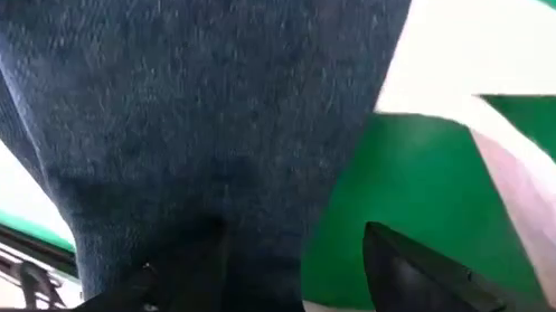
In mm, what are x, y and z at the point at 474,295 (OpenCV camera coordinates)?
(34, 24, 63)

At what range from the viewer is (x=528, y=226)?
0.343 feet

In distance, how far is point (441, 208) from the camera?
11.4 cm

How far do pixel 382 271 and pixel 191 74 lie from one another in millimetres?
68

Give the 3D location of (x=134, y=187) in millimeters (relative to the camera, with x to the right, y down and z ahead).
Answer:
(-41, 9, 100)

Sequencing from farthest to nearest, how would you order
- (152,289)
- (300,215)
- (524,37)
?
(300,215)
(524,37)
(152,289)

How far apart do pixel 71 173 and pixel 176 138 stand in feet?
0.102

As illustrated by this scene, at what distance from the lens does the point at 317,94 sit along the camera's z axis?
98 mm

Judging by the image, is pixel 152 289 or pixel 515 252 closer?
pixel 152 289

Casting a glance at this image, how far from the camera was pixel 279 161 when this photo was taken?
0.345 feet

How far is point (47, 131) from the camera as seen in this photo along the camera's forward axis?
0.091m

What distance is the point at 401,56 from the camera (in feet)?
0.317

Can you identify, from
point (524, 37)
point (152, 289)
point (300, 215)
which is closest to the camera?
point (152, 289)

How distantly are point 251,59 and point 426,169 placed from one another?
0.061 metres

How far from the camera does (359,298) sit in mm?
148

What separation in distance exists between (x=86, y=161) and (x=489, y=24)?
0.343 ft

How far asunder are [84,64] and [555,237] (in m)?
0.131

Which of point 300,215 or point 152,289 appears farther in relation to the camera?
point 300,215

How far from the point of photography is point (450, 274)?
0.234 feet

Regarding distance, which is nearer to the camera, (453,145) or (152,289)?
(152,289)

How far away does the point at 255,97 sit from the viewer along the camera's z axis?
96 millimetres

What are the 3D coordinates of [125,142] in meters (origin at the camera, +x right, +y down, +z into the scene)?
(-0.041, -0.004, 0.095)
